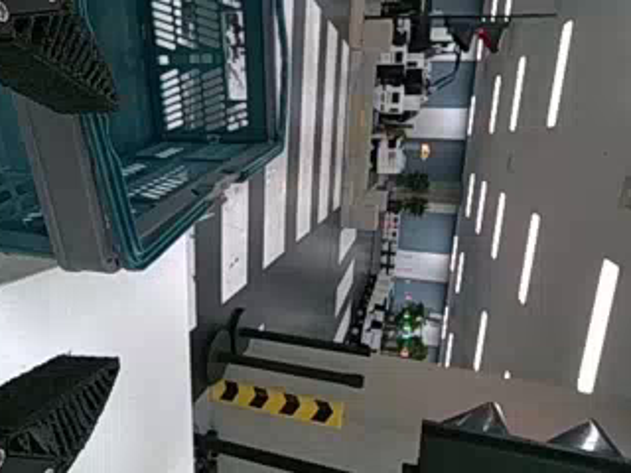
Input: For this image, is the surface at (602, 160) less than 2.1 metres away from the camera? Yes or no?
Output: No.
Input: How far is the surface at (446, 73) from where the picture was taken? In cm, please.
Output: 1254.8 centimetres.
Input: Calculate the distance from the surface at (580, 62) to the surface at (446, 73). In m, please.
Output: 8.072 metres.
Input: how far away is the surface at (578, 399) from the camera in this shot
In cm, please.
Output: 273.9 centimetres.
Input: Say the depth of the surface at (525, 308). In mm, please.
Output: 6076 millimetres.
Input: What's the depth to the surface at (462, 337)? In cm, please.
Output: 1064.7 centimetres.
